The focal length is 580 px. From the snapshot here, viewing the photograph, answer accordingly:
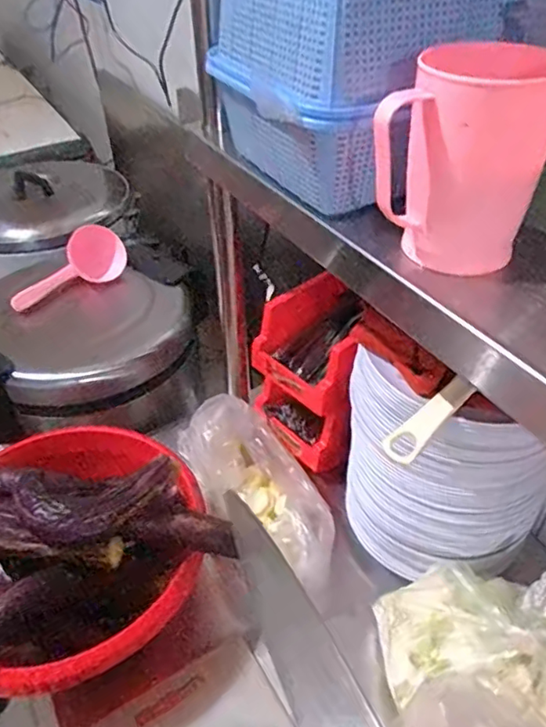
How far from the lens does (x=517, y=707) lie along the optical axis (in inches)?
16.88

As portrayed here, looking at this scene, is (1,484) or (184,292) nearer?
(1,484)

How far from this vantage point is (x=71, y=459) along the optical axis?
729 millimetres

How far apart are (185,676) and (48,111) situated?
228.8 cm

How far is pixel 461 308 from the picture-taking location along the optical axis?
455 mm

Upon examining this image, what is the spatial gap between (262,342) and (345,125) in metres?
0.414

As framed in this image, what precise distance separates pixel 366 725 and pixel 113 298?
0.770m

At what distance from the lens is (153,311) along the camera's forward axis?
1001 mm

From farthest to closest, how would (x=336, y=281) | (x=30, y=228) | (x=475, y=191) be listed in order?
(x=30, y=228) > (x=336, y=281) > (x=475, y=191)

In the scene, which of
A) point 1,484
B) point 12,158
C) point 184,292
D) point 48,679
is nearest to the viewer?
point 48,679

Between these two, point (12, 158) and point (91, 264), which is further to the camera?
point (12, 158)

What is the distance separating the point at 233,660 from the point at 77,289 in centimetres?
67.7

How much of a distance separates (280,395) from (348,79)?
1.695ft

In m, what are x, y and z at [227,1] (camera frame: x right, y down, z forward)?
(-0.040, -0.316, 0.503)

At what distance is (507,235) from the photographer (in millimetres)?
403

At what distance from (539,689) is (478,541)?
0.498 ft

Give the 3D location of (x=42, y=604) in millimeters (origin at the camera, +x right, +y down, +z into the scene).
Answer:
(-223, 233, 557)

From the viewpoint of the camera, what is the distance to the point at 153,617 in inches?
22.28

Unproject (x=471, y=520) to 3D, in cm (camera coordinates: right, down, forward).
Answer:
(21.5, 17.0, 62.1)

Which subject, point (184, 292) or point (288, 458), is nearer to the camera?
point (288, 458)

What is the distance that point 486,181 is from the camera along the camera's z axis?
0.378 meters

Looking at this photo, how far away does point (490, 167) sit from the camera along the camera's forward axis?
372 mm

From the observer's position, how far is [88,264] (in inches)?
40.23
